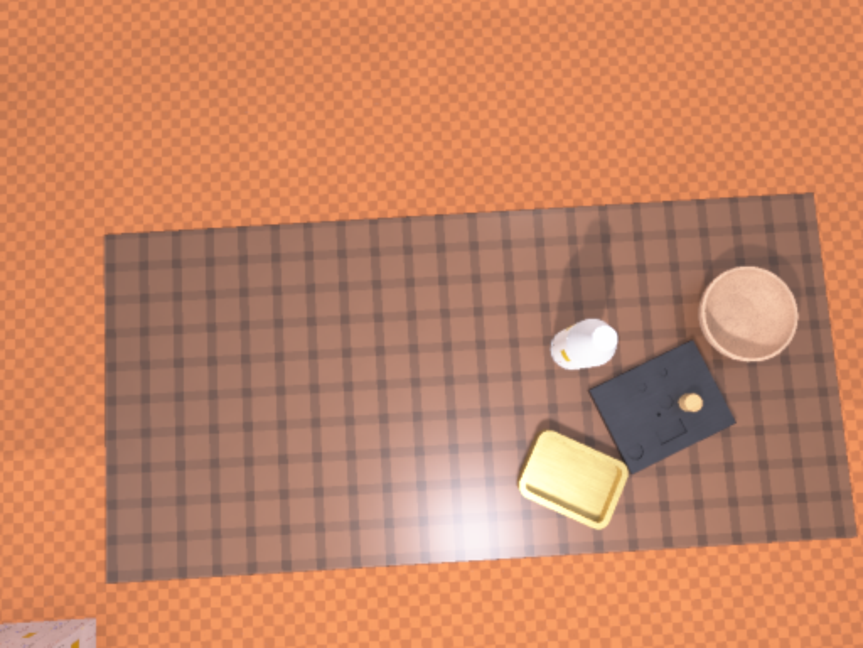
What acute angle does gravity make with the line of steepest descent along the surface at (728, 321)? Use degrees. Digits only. 90
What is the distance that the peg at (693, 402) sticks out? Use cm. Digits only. 2.5
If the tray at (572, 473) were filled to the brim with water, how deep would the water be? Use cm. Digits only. 2.5
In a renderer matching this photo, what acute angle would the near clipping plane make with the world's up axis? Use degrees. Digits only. 84
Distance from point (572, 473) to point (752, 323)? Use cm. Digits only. 36.7
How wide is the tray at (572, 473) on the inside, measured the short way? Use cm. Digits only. 8.7
